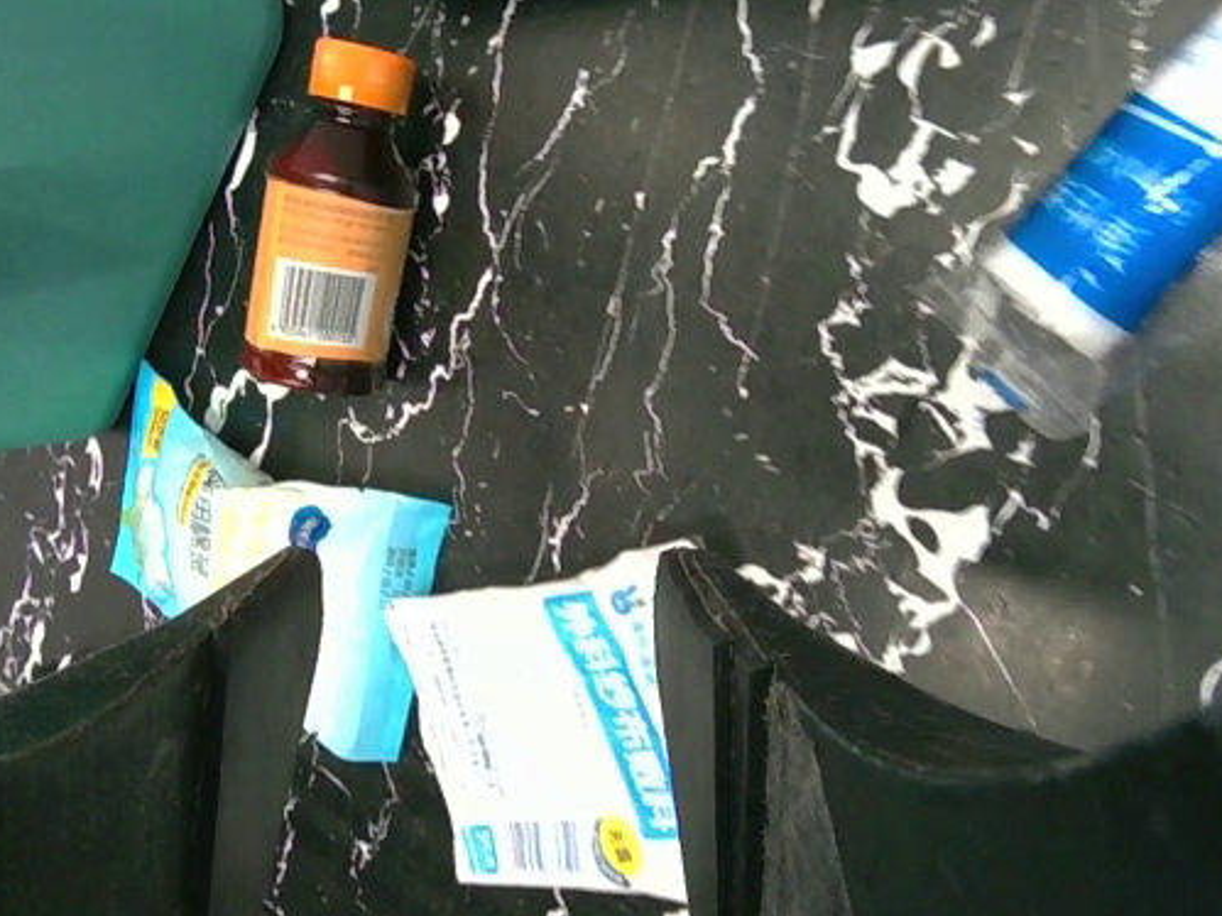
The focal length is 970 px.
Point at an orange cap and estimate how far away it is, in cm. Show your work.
Position in the image: (363, 77)
Opposite edges: (311, 63), (409, 86)
Span in the image = sqrt((409 - 311)^2 + (86 - 63)^2) = 101 px
Actual span: about 2.8 cm
Distance from the camera = focal length * actual span / span in the image = 970 * 2.8 / 101 = 26.9 cm
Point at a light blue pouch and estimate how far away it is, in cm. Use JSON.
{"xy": [182, 508], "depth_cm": 33.9}
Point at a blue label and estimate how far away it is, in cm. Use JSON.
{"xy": [1149, 204], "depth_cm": 17.0}
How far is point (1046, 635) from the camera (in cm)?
21.4
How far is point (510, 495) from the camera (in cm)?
29.3
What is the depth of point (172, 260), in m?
0.354
